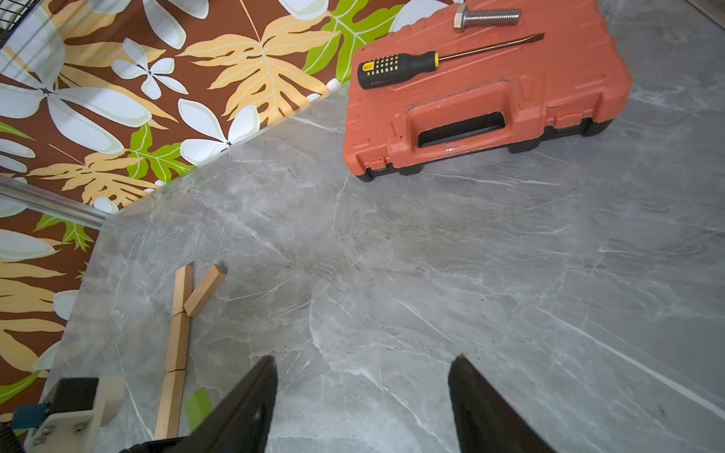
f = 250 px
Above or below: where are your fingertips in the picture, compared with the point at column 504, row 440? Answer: Above.
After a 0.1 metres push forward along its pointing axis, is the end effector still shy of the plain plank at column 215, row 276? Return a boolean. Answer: True
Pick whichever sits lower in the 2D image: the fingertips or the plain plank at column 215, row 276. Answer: The fingertips.
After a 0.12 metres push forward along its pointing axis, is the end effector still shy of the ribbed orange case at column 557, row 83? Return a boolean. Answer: True
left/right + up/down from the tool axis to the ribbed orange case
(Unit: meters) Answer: 0.172 metres right / 0.092 metres up.
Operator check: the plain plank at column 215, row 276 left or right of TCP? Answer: Left.
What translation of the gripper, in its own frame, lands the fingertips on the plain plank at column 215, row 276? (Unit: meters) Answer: 0.227 metres left / 0.152 metres down / 0.254 metres forward.
